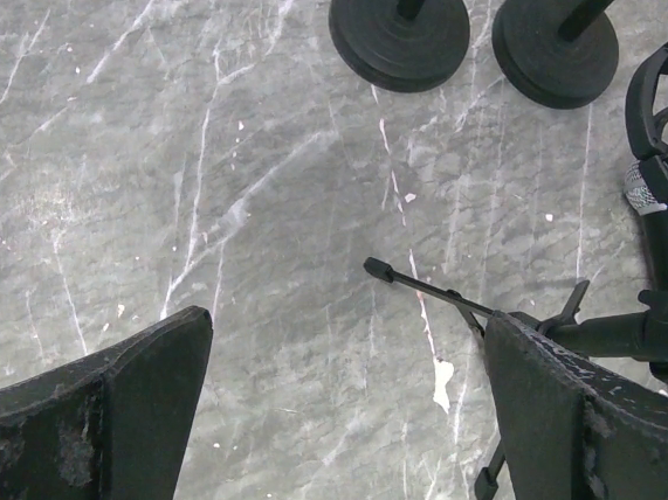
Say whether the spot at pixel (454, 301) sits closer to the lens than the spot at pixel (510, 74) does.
Yes.
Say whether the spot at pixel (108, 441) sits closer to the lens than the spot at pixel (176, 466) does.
Yes.
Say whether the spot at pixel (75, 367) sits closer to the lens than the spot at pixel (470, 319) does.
Yes.
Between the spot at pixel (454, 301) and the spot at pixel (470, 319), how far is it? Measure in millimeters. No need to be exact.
47 millimeters.
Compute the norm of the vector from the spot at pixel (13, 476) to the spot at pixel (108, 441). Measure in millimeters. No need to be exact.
24 millimeters.
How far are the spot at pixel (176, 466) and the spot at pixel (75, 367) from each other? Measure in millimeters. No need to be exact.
40 millimeters.
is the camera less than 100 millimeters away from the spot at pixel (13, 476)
Yes.
